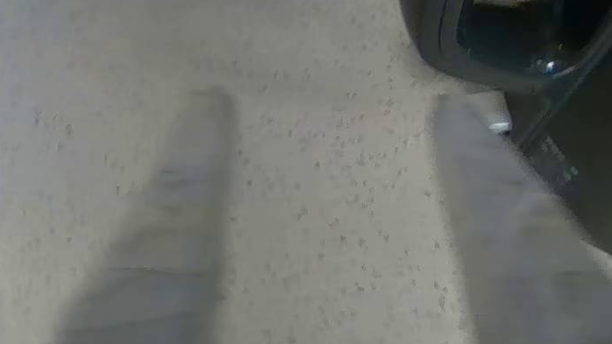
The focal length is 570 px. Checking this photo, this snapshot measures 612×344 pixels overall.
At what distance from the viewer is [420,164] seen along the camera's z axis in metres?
0.24

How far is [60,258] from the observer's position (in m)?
0.23

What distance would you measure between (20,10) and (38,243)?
125 millimetres

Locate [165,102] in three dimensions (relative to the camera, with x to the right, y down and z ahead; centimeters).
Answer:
(-6.5, -3.2, 25.5)

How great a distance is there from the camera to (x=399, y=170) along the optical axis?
0.786 feet

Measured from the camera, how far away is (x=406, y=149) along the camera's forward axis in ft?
0.80

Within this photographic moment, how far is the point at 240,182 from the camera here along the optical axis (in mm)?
240

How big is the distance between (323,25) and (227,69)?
1.98 inches

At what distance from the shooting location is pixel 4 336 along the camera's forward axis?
0.22m

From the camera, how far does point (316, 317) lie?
22.0 centimetres

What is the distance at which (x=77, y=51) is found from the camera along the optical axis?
0.876 feet

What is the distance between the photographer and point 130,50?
10.47 inches

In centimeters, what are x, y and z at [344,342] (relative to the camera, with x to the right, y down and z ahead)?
(1.4, 6.4, 21.6)

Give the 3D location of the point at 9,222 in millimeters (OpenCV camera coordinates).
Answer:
(-128, 22, 238)

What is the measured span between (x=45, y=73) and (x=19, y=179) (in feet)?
0.18

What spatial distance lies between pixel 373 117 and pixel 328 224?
52 millimetres

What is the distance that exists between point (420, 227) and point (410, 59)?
79 millimetres

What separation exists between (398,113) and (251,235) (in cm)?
8.3
